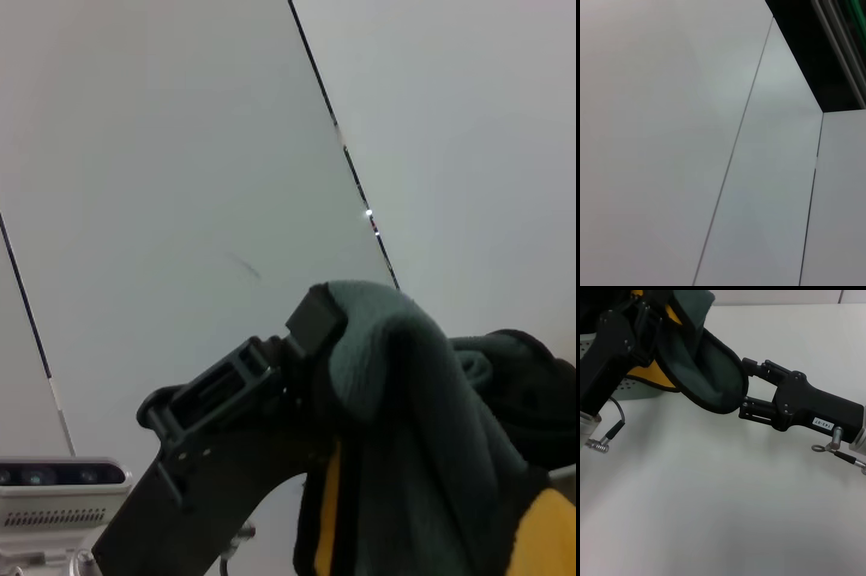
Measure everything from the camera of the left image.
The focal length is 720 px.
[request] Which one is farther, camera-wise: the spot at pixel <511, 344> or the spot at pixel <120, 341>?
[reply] the spot at pixel <120, 341>
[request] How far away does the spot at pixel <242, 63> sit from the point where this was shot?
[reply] ~91.7 cm
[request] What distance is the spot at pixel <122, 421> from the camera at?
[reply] ~77.1 cm
